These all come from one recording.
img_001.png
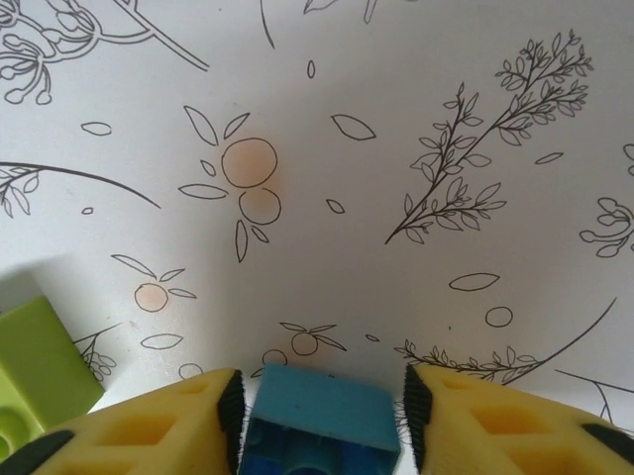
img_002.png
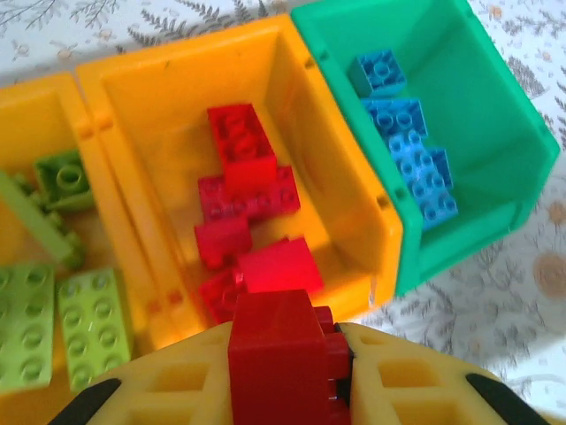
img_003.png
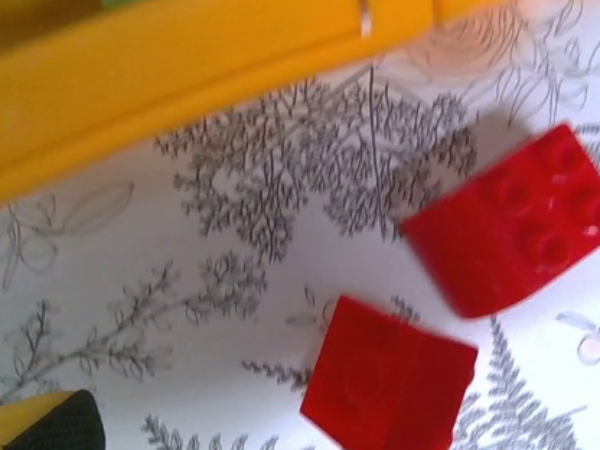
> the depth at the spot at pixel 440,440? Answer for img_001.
About 7 centimetres
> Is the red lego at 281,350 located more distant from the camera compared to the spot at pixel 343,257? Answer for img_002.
Nope
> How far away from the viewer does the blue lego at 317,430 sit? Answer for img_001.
About 8 centimetres
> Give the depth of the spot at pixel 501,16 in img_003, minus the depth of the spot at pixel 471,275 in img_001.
6 centimetres
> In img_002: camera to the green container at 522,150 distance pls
About 22 centimetres
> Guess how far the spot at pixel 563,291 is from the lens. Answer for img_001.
About 9 centimetres
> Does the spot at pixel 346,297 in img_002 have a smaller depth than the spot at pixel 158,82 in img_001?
Nope
